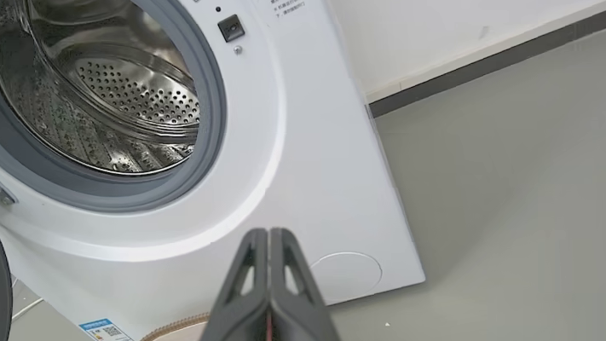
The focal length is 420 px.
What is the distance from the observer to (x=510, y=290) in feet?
2.055

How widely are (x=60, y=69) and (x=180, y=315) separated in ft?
1.831

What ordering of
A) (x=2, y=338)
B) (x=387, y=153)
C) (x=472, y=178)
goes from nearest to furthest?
(x=2, y=338)
(x=472, y=178)
(x=387, y=153)

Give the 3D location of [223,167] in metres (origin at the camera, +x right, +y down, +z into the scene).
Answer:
(-0.104, -0.004, 0.544)

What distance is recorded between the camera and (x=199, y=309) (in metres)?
0.677

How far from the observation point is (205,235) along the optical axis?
0.596 m

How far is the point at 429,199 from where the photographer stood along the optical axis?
84.1 centimetres

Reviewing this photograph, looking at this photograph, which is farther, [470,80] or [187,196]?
[470,80]

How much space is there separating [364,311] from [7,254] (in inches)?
22.95

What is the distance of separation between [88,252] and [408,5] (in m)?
0.850

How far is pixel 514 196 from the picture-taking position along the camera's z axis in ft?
2.514

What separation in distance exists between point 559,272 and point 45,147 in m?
0.770

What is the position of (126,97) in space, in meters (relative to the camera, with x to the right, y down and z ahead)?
(-0.372, -0.154, 0.874)

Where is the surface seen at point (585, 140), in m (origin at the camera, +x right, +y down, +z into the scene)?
(0.505, -0.052, 0.806)

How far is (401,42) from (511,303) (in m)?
0.667

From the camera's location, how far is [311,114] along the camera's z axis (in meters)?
0.484

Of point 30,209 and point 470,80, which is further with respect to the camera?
point 470,80

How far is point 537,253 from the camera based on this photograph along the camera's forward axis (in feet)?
2.167

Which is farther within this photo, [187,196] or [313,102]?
[187,196]

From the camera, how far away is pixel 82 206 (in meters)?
0.581

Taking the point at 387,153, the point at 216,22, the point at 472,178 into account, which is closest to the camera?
the point at 216,22

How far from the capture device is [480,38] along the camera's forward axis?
1059 mm

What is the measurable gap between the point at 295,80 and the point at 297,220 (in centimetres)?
19.6
